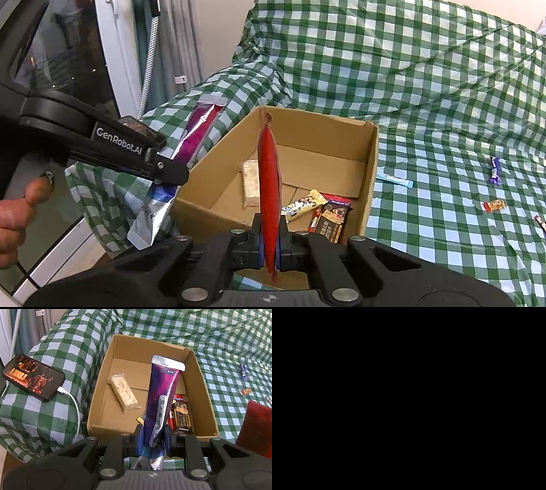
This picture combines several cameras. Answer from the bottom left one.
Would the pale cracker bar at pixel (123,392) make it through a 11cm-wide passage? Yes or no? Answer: Yes.
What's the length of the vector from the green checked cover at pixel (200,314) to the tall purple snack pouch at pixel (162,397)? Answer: Best guess: 70.5cm.
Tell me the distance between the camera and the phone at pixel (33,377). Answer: Roughly 23.9cm from the viewpoint.
